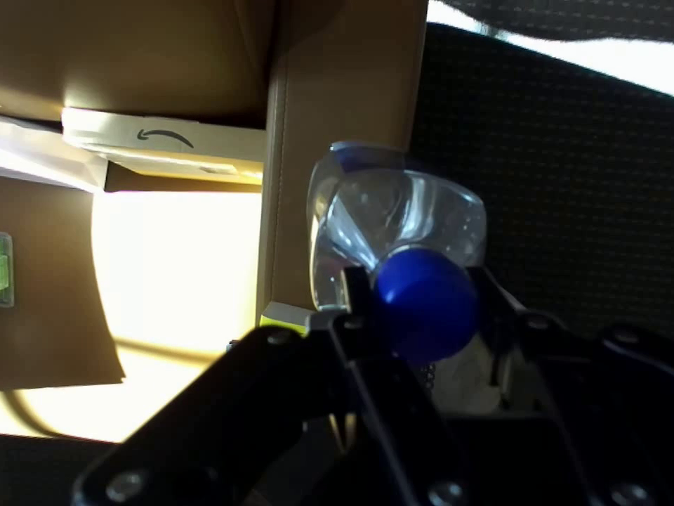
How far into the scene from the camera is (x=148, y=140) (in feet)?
1.334

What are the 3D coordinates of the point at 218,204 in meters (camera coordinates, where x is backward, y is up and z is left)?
(-0.641, 0.061, 0.148)

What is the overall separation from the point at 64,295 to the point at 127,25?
46.7cm

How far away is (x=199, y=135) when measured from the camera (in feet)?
1.341

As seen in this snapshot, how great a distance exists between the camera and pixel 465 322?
149 mm

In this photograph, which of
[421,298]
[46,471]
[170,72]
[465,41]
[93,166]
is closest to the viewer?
[421,298]

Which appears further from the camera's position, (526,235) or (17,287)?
(526,235)

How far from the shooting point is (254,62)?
34.0 centimetres

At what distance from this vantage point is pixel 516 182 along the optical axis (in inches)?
41.51

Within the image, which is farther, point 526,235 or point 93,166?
point 526,235

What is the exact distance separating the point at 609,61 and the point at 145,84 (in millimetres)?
928

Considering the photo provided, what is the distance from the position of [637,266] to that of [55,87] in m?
1.123

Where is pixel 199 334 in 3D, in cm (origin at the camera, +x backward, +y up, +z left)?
(-68.2, -10.9, 18.4)

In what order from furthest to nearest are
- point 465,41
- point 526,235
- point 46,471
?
point 46,471 → point 526,235 → point 465,41

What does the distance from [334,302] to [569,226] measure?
101.5 cm

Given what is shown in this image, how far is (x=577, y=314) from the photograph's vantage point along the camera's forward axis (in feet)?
3.759

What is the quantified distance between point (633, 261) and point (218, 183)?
2.965ft

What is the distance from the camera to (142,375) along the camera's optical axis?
0.696 metres

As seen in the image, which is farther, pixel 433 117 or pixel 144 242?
pixel 433 117

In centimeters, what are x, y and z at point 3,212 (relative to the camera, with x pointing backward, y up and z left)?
(-62.6, 5.0, 41.1)

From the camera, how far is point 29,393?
0.707 metres

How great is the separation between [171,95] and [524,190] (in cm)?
85.0

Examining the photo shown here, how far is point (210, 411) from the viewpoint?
9.4 centimetres
